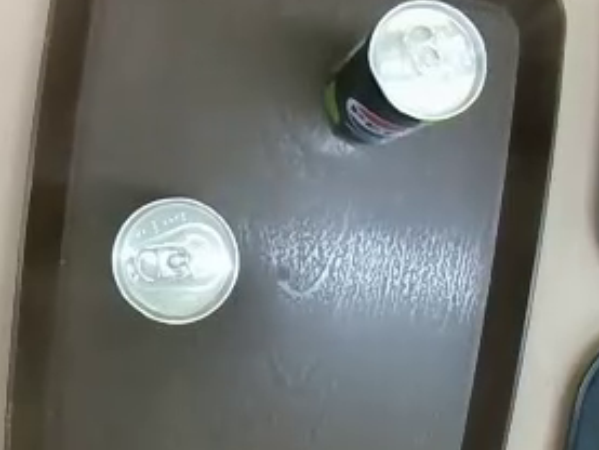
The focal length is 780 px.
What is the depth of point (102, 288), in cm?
43.9
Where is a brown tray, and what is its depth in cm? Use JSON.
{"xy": [314, 429], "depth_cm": 45.9}
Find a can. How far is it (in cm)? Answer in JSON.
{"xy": [416, 72], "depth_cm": 31.3}
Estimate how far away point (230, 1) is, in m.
0.417
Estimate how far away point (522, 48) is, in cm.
43.0
